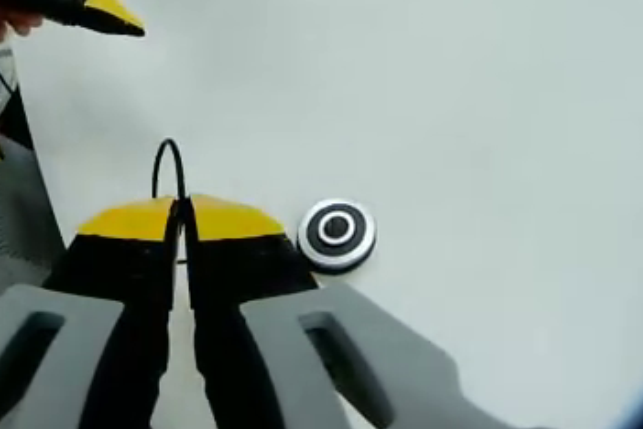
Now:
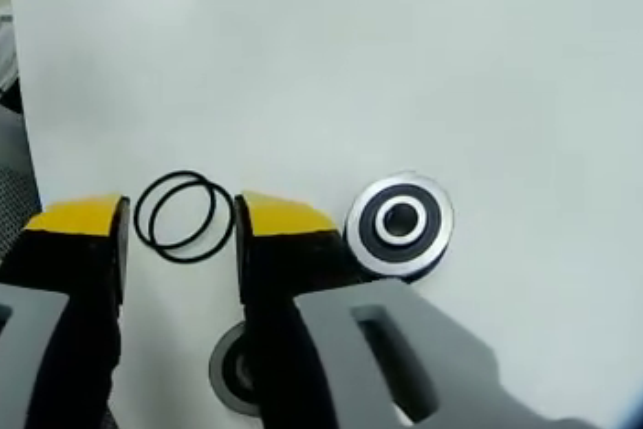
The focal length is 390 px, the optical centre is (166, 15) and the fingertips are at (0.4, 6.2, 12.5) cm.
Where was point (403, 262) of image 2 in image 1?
[338, 256]
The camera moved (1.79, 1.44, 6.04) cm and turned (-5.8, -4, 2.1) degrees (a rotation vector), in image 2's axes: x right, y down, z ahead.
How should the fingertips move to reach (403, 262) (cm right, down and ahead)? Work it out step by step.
Match in image 1: (338, 256)
Lens distortion: too large to triangulate
Depth by eye ≈ 9.4 cm
Right of the camera ≈ 8.1 cm
Down from the camera ≈ 8.4 cm
From the fingertips = (right, down, depth) − fingertips = (8.1, 8.4, 9.4) − (0.4, 6.2, 12.5) = (7.7, 2.2, -3.1) cm
Between the fingers? no
